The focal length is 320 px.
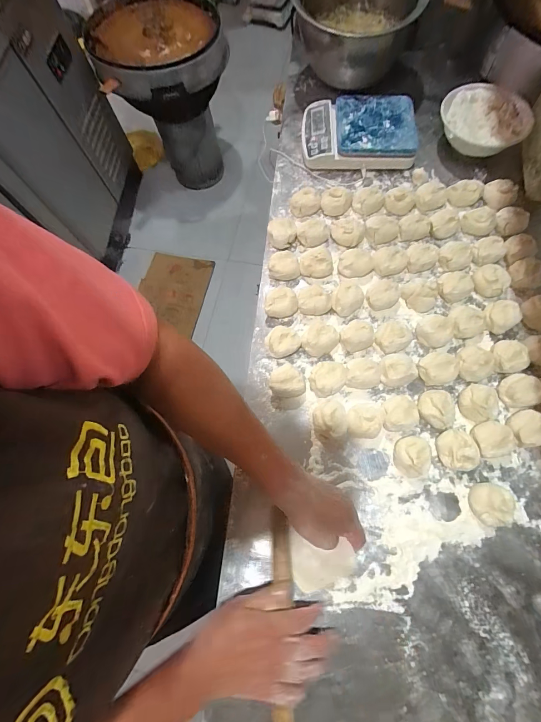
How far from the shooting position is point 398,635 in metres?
0.37

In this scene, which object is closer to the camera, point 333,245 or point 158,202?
point 333,245

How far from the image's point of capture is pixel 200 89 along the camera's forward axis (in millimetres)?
974

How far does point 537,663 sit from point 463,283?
49.8cm

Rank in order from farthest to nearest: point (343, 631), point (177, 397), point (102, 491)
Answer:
point (343, 631), point (177, 397), point (102, 491)

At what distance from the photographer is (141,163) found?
1444 mm

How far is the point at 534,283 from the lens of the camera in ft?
1.53

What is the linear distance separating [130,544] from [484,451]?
42.3cm

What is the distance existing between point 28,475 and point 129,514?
0.08m

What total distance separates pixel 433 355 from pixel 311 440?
0.726ft

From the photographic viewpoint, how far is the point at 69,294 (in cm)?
20.7

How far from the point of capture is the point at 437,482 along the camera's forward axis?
0.42 m

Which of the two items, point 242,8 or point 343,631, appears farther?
point 242,8

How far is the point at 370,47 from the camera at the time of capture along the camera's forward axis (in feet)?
1.76

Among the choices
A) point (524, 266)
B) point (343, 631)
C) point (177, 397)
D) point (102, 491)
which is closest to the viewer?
point (102, 491)

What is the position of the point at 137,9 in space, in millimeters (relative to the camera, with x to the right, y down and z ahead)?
(-356, -957, 923)

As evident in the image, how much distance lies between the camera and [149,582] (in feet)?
0.92

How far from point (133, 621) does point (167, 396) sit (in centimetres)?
19.0

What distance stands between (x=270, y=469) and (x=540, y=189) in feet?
2.13

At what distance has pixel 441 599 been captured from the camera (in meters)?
0.38

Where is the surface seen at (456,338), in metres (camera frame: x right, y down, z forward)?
(0.296, -0.034, 0.479)

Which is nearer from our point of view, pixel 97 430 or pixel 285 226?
pixel 97 430

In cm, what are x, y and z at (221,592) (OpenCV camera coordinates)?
(-6.1, 29.9, 40.5)
